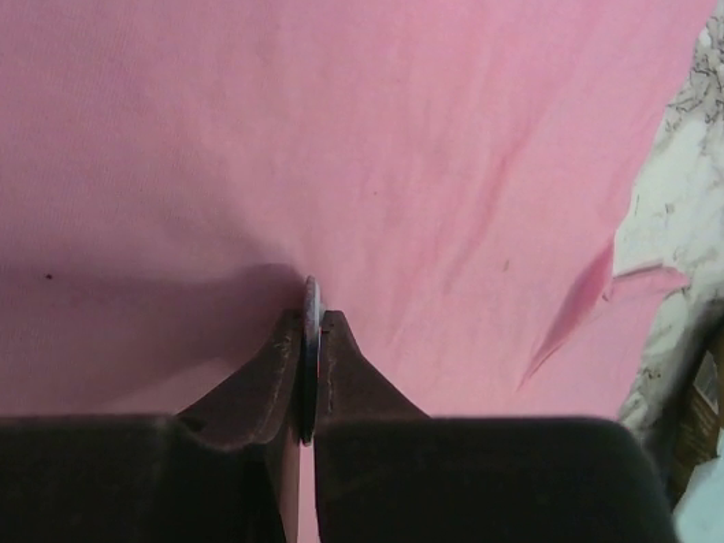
pixel (211, 238)/pixel (597, 287) farther from lens:
pixel (597, 287)
pixel (567, 283)/pixel (444, 272) farther from lens:
pixel (567, 283)
pixel (371, 41)/pixel (520, 164) farther from lens:
pixel (520, 164)
pixel (29, 328) camera depth:
10.8 centimeters
real distance pixel (520, 164) to pixel (371, 41):
8.2 centimeters
